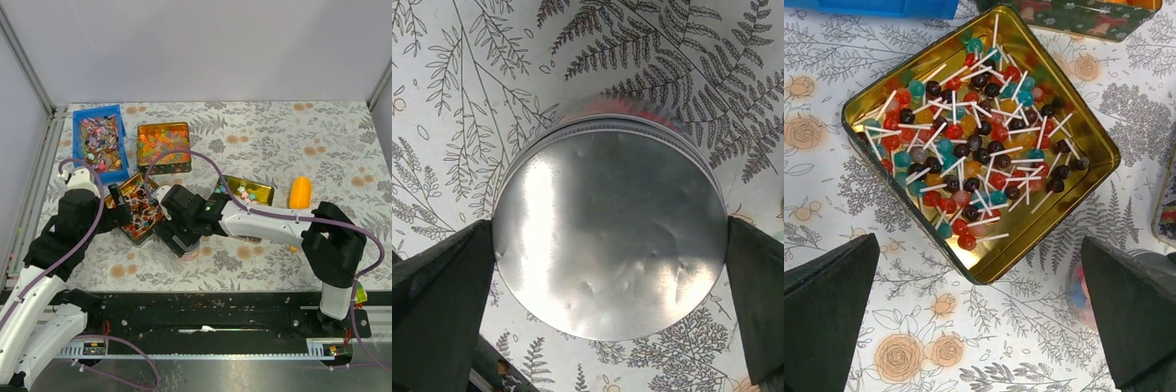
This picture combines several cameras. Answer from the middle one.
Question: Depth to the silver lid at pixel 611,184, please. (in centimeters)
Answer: 13.1 centimeters

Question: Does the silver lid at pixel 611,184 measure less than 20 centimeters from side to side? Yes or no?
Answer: Yes

